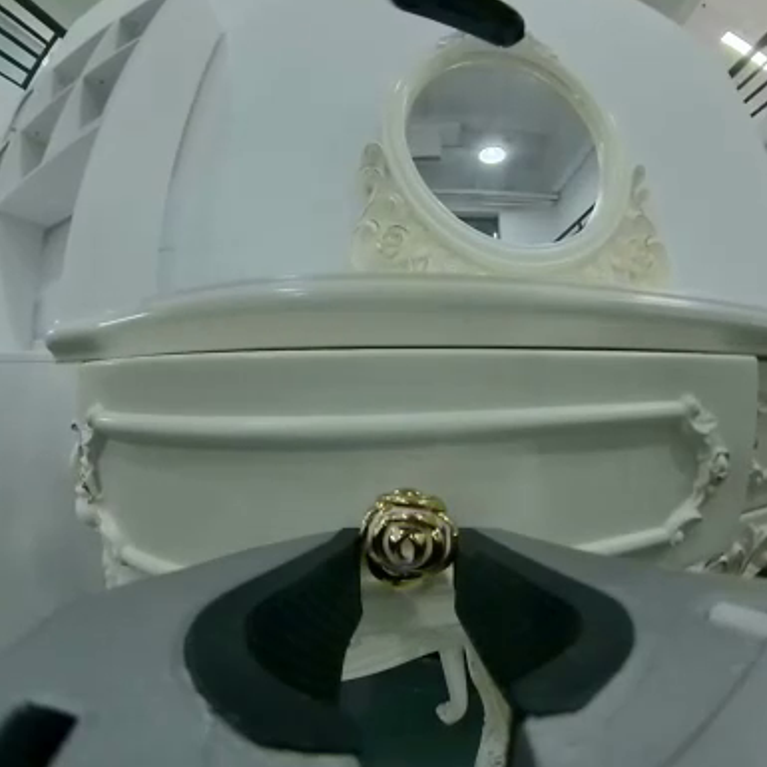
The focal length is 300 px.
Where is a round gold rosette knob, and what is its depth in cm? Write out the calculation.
Position in the image: (409, 530)
Edges: (390, 492), (422, 576)
Span in pixels = √((422 - 390)² + (576 - 492)²) = 90 px
True span ≈ 3.2 cm
Depth = focal length · true span / span in pixels = 300 · 3.2 / 90 = 10.7 cm
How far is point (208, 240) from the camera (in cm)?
58.3
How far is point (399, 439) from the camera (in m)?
0.113
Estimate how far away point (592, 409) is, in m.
0.117
